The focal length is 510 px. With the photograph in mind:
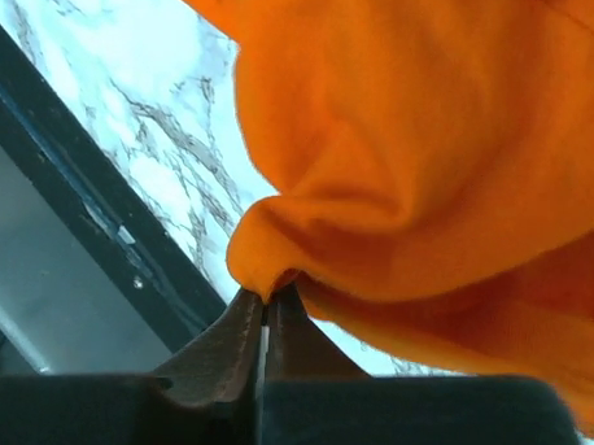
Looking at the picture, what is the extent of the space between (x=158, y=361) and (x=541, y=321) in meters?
0.39

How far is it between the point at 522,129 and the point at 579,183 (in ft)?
0.08

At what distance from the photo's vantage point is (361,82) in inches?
5.61

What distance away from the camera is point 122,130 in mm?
322

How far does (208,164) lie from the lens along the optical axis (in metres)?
0.29

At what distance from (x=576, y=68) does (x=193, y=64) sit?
177mm

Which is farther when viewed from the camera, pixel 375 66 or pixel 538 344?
pixel 538 344

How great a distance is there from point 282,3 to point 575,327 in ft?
0.46

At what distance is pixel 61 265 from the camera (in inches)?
19.58

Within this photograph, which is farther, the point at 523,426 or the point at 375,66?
the point at 375,66

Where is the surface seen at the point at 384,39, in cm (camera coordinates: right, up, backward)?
(2.4, 4.9, -13.7)

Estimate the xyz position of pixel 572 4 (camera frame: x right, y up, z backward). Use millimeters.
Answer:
(77, 61, -141)

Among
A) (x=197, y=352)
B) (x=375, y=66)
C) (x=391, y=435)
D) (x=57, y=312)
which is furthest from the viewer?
(x=57, y=312)

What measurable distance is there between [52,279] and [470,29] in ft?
1.69

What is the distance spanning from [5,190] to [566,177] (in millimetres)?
492

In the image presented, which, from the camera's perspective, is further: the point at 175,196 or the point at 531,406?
the point at 175,196

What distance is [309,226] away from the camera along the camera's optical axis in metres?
0.14

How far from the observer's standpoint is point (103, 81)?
12.12 inches

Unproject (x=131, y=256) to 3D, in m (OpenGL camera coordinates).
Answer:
(-0.131, -0.027, -0.402)

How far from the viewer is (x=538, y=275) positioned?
0.17 m

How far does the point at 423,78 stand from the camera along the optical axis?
13.7 centimetres

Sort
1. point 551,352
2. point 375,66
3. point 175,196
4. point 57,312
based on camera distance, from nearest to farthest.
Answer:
point 375,66 < point 551,352 < point 175,196 < point 57,312

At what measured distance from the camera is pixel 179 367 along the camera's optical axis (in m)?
0.08
